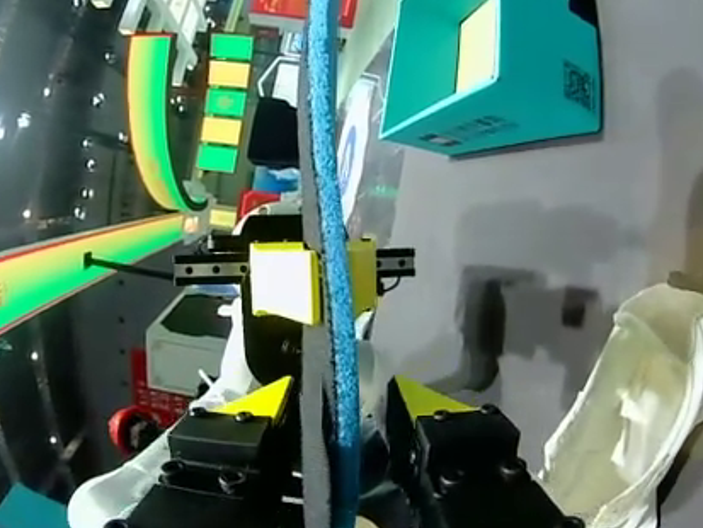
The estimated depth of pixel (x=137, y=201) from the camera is six hundred eighty-six centimetres.
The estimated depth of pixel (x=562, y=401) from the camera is thirty centimetres.
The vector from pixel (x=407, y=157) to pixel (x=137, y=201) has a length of seven hundred seventy-eight centimetres.
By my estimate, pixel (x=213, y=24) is six hundred thirty centimetres from the camera.
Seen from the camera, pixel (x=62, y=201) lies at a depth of four hundred ninety-one centimetres.
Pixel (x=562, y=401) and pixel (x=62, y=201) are seven hundred twenty-two centimetres apart.
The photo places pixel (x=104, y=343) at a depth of six hundred twenty-five centimetres.
